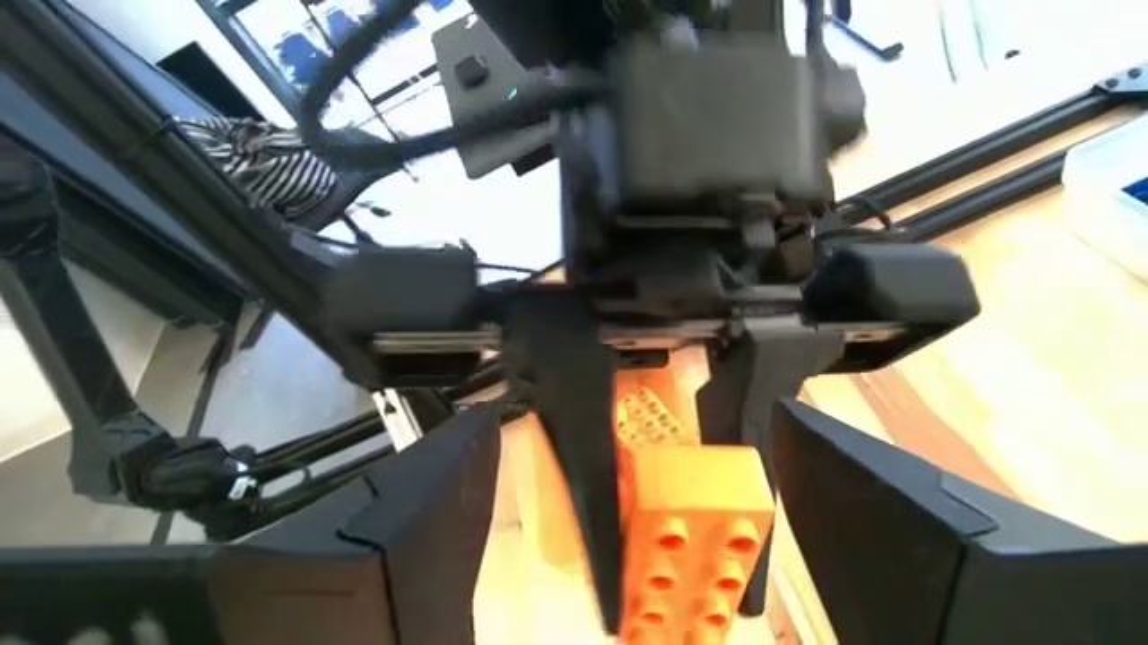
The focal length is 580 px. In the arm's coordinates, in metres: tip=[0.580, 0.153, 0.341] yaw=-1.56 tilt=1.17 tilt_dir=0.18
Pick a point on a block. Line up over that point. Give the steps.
Block: pixel (691, 525)
Where the gripper would land: (685, 496)
Error right in the picture ≈ 0.000 m
Error up in the picture ≈ -0.005 m
Picture right, in the arm's axes = (cos(yaw), sin(yaw)) = (cos(-1.56), sin(-1.56)) = (0.011, -1.000)
Picture up, in the arm's axes = (-sin(yaw), cos(yaw)) = (1.000, 0.011)
Move = error right × picture right + error up × picture up = 0.000 × (0.011, -1.000) + (-0.005) × (1.000, 0.011) = (-0.005, 0.000) m
Goal = tip + move = (0.580, 0.153) + (-0.005, 0.000) = (0.575, 0.153) m
Distance to move = √((-0.005)² + 0.000²) = 0.005 m
Lined up before moving (within 0.02 m)? 0.005 < 0.02, so yes
